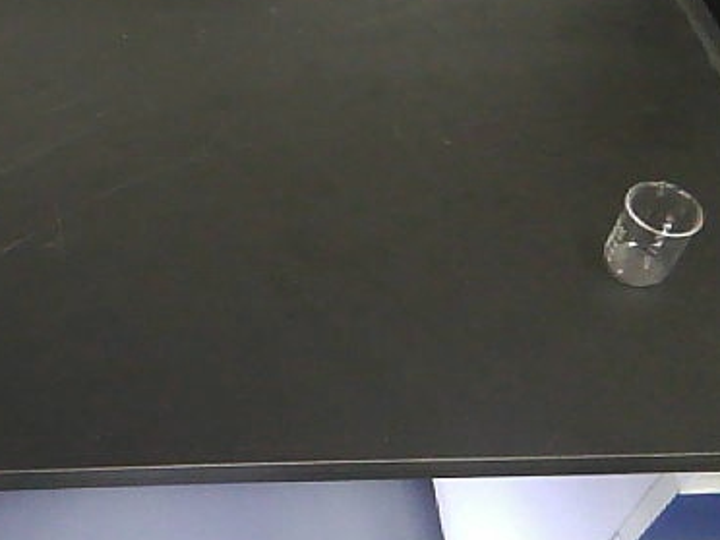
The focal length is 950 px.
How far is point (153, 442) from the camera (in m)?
0.574
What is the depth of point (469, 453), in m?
0.572
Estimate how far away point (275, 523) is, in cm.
135.1
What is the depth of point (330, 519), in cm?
134.4
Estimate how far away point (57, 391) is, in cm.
59.4
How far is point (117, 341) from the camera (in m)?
0.619
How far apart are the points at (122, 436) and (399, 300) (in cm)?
20.6
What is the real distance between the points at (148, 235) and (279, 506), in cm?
79.2
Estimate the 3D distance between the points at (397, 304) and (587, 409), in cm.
13.4
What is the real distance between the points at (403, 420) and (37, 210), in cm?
29.8
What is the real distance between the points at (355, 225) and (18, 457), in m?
0.284
